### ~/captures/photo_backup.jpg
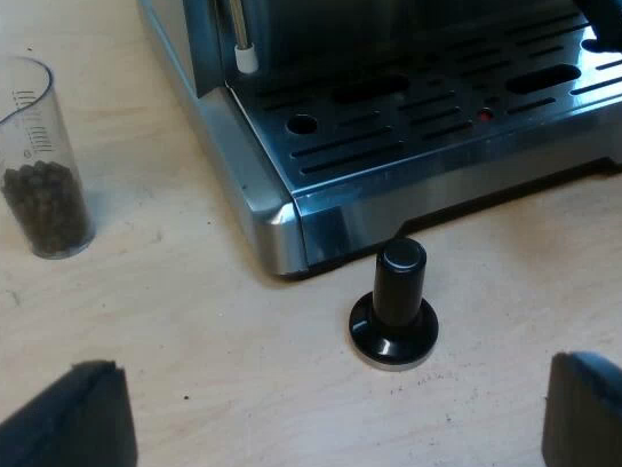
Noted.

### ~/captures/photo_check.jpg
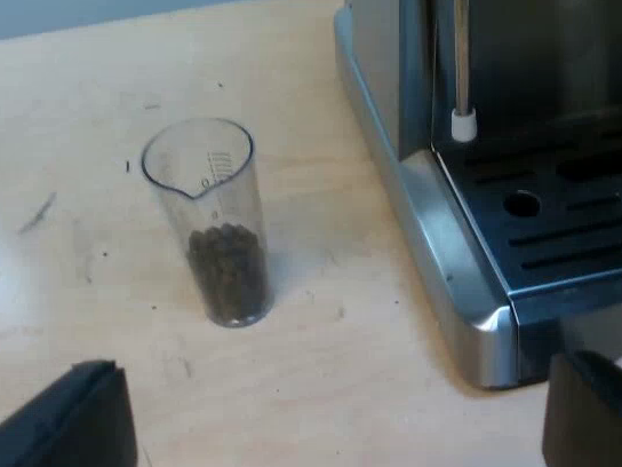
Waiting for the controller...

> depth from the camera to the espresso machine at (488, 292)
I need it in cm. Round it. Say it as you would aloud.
thirty-two centimetres
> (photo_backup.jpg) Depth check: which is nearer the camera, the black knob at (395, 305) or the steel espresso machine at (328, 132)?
the black knob
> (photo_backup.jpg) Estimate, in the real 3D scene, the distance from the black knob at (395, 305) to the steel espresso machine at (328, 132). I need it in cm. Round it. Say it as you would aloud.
thirteen centimetres
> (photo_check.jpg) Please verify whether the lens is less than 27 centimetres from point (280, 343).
nope
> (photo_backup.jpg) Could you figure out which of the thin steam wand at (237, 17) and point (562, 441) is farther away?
the thin steam wand at (237, 17)
